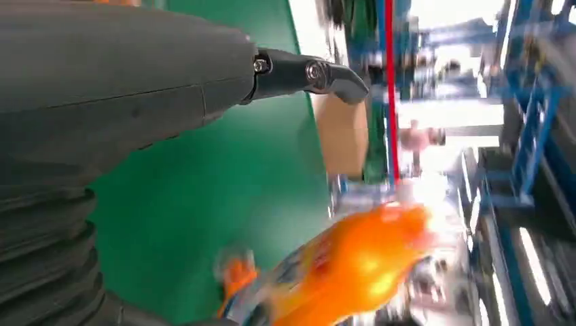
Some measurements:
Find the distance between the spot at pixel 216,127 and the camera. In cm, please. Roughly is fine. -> I'd say 45 cm.
